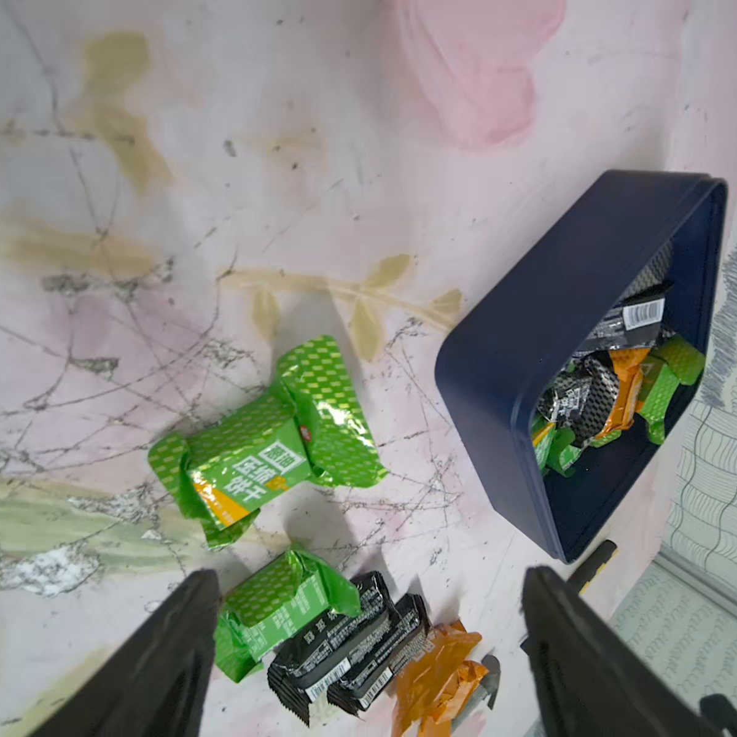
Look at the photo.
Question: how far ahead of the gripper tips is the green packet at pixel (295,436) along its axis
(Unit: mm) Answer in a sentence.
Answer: The axial distance from the jaws to the green packet at pixel (295,436) is 71 mm.

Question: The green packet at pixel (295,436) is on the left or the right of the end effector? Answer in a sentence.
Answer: The side of the gripper that the green packet at pixel (295,436) is on is the left.

